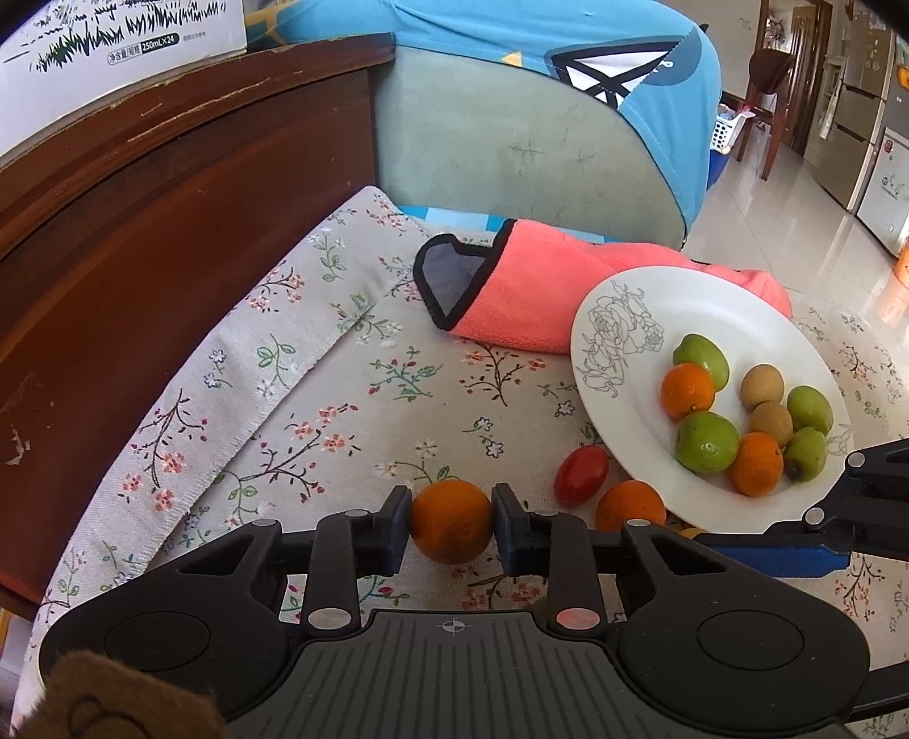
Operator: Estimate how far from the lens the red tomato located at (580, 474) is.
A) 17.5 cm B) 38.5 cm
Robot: A
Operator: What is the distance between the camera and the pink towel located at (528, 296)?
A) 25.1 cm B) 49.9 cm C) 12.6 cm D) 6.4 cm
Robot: A
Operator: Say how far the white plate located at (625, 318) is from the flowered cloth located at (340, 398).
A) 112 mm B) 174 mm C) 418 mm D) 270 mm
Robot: B
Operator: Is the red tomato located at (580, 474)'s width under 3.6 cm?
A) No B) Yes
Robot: B
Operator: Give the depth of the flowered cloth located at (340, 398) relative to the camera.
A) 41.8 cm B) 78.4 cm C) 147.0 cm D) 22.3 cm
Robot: D
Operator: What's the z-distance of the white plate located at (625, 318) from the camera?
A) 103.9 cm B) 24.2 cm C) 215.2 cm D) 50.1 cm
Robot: B
